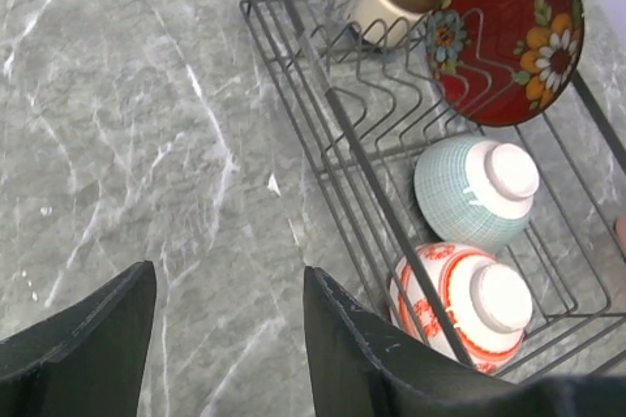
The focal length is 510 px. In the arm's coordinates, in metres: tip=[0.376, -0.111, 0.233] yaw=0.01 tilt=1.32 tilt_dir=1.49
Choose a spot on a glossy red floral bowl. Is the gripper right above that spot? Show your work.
Glossy red floral bowl: pixel (505, 46)
Spot straight below the gripper: (127, 367)
Gap right in the picture ≈ 0.285 m
Gap up in the picture ≈ 0.278 m
Picture right, in the arm's axes = (cos(yaw), sin(yaw)) = (cos(0.01), sin(0.01)) = (1.000, 0.010)
Picture up, in the arm's axes = (-sin(yaw), cos(yaw)) = (-0.010, 1.000)
Move = gap right * picture right + gap up * picture up = 0.285 * (1.000, 0.010) + 0.278 * (-0.010, 1.000) = (0.282, 0.281) m
Target = tip + move = (0.376, -0.111) + (0.282, 0.281) = (0.658, 0.170) m
Length of the move = sqrt(0.282^2 + 0.281^2) = 0.398 m
Lined up (within 0.02 m)? 0.398 >= 0.02, so no
